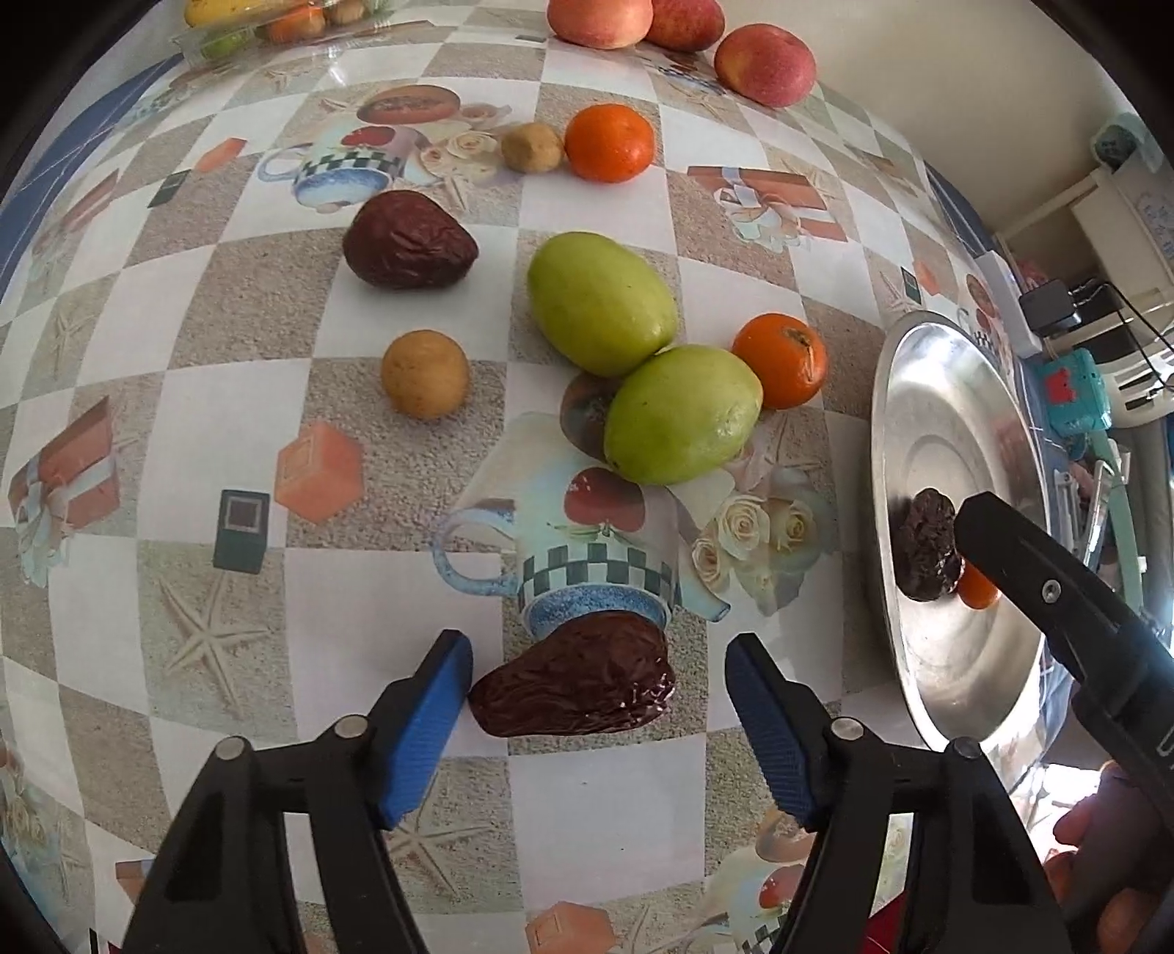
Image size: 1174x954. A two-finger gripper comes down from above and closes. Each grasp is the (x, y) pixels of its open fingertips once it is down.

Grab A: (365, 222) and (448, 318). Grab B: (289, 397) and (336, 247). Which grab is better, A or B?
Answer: A

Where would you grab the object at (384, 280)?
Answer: [[332, 269], [493, 259]]

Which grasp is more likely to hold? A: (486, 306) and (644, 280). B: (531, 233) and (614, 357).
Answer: A

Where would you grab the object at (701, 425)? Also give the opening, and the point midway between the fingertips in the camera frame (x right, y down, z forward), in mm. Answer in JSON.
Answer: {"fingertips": [[545, 487], [764, 411]], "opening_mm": 83, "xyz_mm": [23, -23, 137]}

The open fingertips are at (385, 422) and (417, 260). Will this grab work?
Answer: No

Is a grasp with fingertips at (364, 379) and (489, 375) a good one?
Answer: Yes

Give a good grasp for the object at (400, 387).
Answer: [[350, 390], [503, 390]]

